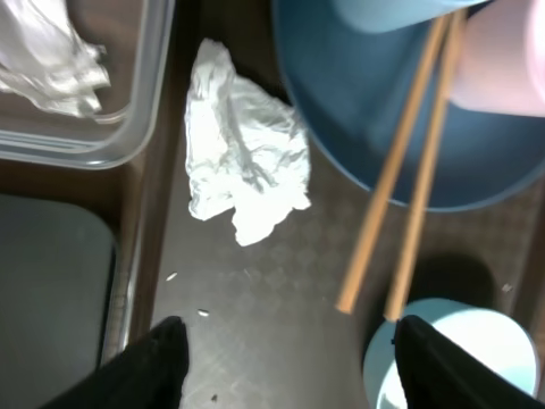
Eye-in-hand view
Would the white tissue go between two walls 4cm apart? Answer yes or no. no
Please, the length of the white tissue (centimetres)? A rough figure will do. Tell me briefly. It measures roughly 10cm.
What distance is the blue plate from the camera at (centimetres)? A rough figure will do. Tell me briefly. Its depth is about 23cm.
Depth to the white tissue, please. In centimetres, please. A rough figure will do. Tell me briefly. Looks like 20cm.
